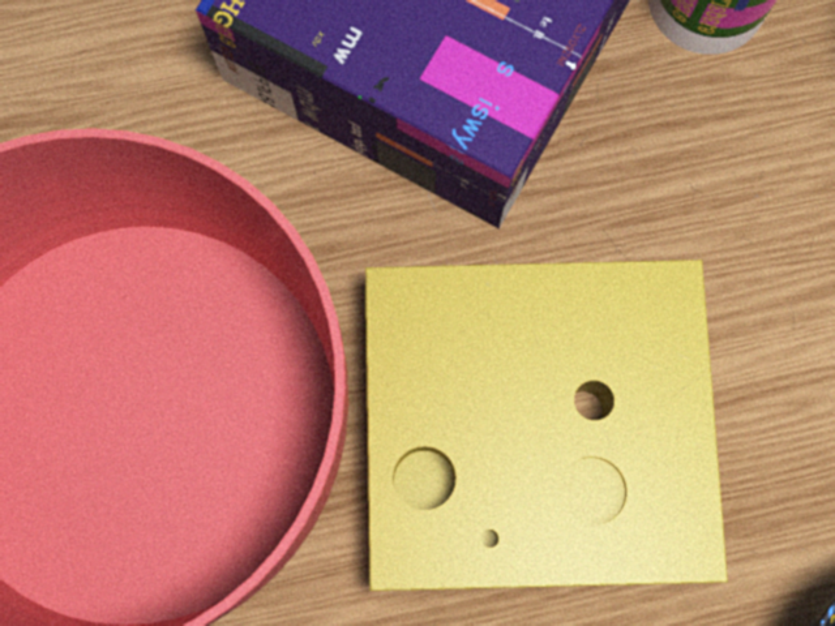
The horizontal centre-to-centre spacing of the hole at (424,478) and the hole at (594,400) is 0.066 meters.
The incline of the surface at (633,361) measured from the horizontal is 0°.
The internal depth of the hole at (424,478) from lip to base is 0.017 meters.
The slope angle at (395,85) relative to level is 0°.
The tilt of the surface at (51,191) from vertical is 4°.
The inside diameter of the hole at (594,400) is 0.015 meters.
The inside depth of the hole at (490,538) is 0.012 meters.
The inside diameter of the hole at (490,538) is 0.006 meters.
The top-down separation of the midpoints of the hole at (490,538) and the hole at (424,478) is 0.031 meters.
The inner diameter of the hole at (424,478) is 0.022 meters.
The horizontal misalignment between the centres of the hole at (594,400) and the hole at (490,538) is 0.061 meters.
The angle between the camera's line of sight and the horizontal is 78°.
